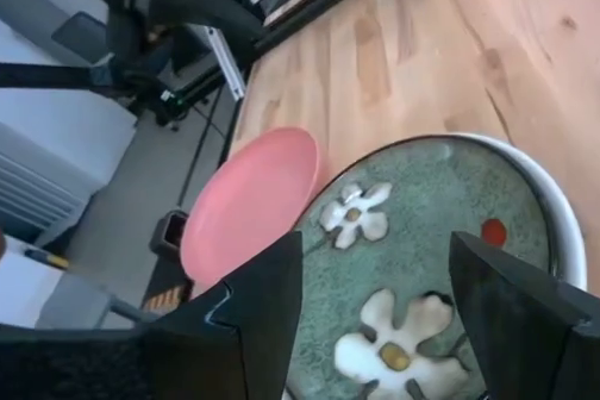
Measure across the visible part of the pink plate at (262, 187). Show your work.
True size ≈ 19.4 cm
Edge pixels: (181, 252), (317, 150)
Size in pixels = √((317 - 181)² + (252 - 150)²) = 170 px
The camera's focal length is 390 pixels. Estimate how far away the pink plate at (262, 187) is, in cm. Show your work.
Distance = focal length · true size / size in pixels = 390 · 19.4 / 170 = 44.5 cm
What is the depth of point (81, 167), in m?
3.631
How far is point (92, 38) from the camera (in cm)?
312.5
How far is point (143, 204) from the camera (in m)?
2.993
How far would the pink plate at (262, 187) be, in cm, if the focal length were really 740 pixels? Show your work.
Distance = focal length · true size / size in pixels = 740 · 19.4 / 170 = 84.4 cm
